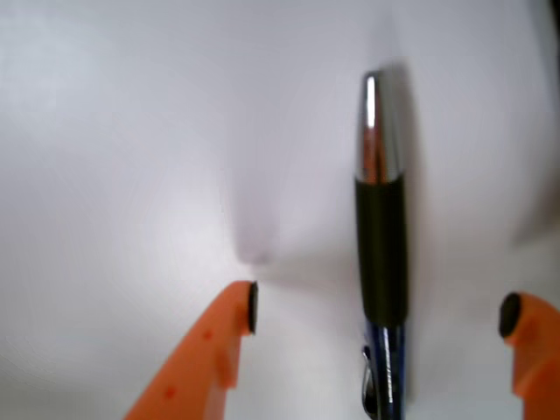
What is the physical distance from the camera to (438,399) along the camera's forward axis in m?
0.14

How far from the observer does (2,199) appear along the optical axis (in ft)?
0.33
